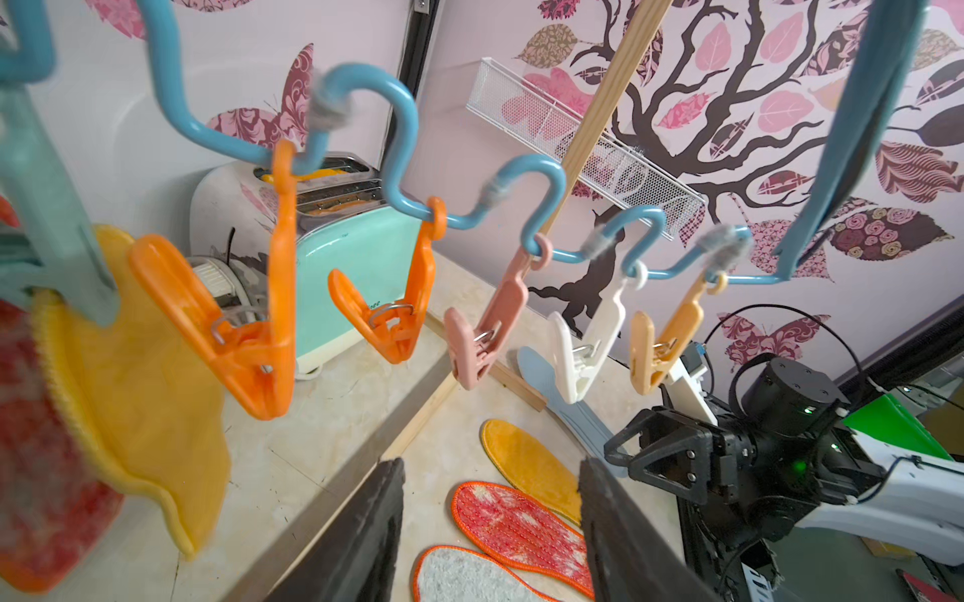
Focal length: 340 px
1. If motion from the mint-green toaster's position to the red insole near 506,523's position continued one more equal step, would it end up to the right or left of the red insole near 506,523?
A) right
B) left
A
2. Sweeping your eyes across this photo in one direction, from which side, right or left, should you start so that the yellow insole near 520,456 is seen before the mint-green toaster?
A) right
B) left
A
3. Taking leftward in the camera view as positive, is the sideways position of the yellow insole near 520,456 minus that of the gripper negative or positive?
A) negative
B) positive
A
